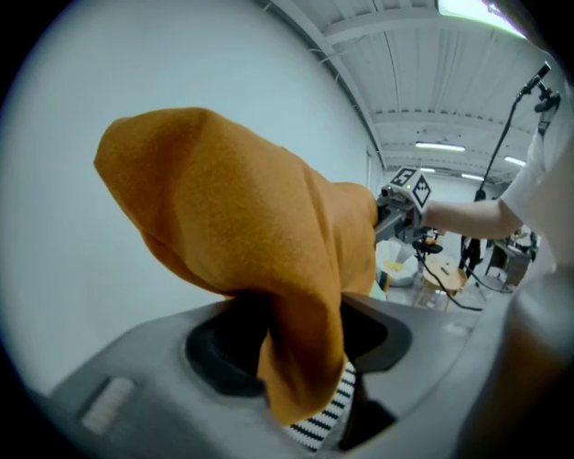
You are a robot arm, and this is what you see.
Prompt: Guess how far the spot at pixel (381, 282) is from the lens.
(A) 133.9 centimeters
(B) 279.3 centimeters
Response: A

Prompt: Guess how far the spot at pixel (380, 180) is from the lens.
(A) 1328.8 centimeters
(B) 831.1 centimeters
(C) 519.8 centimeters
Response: C

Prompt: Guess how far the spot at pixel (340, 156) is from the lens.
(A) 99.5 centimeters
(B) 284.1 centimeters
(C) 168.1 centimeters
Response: C

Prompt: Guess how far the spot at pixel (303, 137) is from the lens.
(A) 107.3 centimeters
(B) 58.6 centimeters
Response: A

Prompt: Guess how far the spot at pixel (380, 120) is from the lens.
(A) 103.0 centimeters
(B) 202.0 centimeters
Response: B

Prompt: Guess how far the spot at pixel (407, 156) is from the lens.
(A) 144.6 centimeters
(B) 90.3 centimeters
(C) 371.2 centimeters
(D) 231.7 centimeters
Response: C

